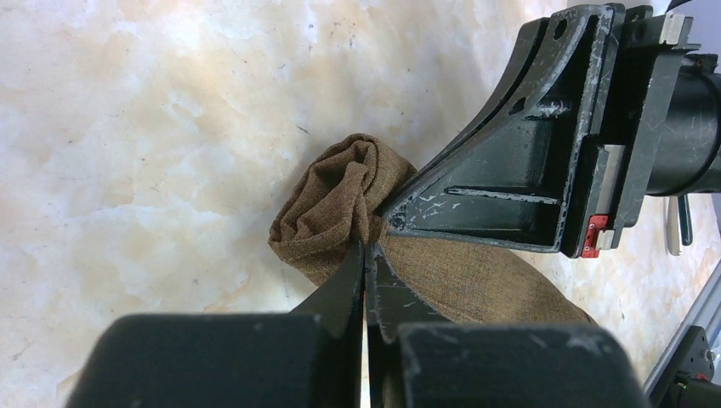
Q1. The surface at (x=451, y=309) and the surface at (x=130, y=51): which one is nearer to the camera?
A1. The surface at (x=130, y=51)

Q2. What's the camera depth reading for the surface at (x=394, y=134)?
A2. 22.1 centimeters

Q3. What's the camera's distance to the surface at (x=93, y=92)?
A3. 14.4 centimeters

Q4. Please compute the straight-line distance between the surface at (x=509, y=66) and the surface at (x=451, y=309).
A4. 13.5 centimeters

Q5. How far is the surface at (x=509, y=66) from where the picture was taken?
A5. 18.0 centimeters

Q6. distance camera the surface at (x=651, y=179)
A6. 16.0 centimeters

